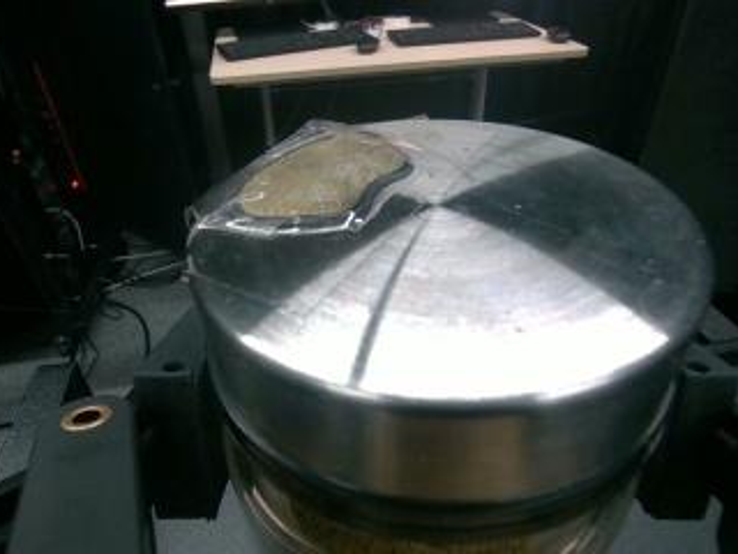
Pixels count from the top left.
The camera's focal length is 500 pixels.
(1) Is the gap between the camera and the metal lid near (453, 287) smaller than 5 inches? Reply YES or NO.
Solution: YES
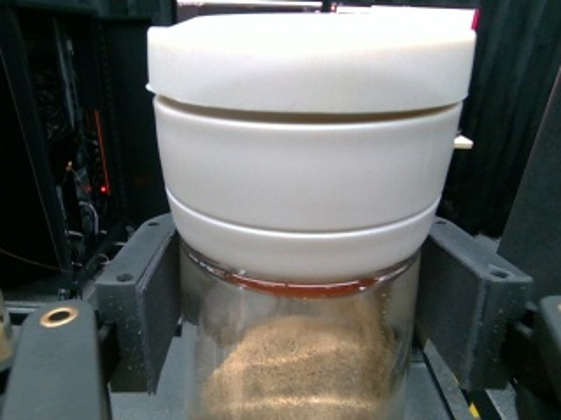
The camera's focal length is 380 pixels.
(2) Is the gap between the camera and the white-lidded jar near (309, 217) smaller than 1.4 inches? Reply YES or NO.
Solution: NO
